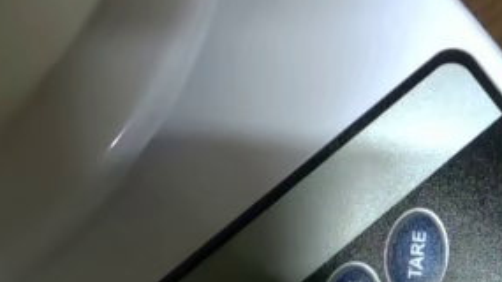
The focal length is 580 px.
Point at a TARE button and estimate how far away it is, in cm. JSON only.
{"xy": [416, 252], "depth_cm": 9.6}
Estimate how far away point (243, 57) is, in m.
0.097
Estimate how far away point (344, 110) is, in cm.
9.7
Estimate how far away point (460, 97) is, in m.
0.097
